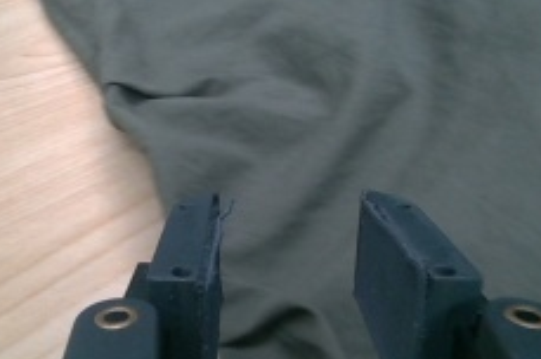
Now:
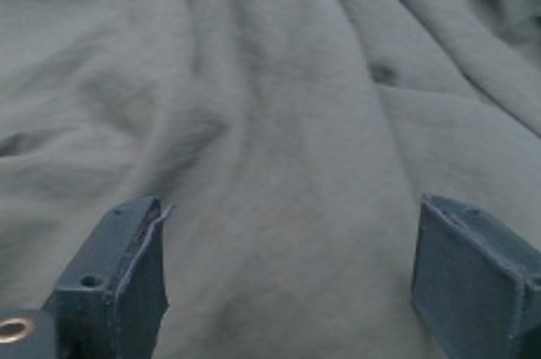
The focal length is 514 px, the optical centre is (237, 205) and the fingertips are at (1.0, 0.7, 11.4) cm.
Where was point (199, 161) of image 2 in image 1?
[388, 122]
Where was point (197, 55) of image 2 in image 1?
[386, 19]
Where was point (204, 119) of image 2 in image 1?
[396, 80]
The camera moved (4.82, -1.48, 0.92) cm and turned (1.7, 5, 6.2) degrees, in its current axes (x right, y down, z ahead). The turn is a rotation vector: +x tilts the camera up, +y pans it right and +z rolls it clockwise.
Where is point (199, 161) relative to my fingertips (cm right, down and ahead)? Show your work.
In image 1: (388, 122)
Lens distortion: small
Corrected for the turn = (388, 122) rotated by (-1.7, -5, -6.2) degrees = (331, 126)
Disparity in x = 331 - 199 = 132 px
Pixels from centre = 331 - 237 = 94 px
Depth = (focal length * move right - pixels from centre * move ahead) / disparity = (514 * 4.82 - 94 * 0.92) / 132 = (2477.48 - 86.48) / 132 = 2391 / 132 = 18.1 cm
Right of the camera = (x - centre x) * depth / focal length = (199 - 237) * 18.1 / 514 = -1.3 cm
Down from the camera = (y - centre y) * depth / focal length = (161 - 205) * 18.1 / 514 = -1.5 cm
Offset = (right, down, depth) - fingertips = (-1.3, -1.5, 18.1) - (1.0, 0.7, 11.4) = (-2.3, -2.2, 6.7) cm
Between the fingers? no
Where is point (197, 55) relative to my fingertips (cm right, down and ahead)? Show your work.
In image 1: (386, 19)
Lens distortion: small
Corrected for the turn = (386, 19) rotated by (-1.7, -5, -6.2) degrees = (318, 27)
Disparity in x = 318 - 197 = 121 px
Pixels from centre = 318 - 237 = 81 px
Depth = (focal length * move right - pixels from centre * move ahead) / disparity = (514 * 4.82 - 81 * 0.92) / 121 = (2477.48 - 74.52) / 121 = 2402.96 / 121 = 19.9 cm
Right of the camera = (x - centre x) * depth / focal length = (197 - 237) * 19.9 / 514 = -1.5 cm
Down from the camera = (y - centre y) * depth / focal length = (55 - 205) * 19.9 / 514 = -5.8 cm
Offset = (right, down, depth) - fingertips = (-1.5, -5.8, 19.9) - (1.0, 0.7, 11.4) = (-2.5, -6.5, 8.5) cm
Between the fingers? no
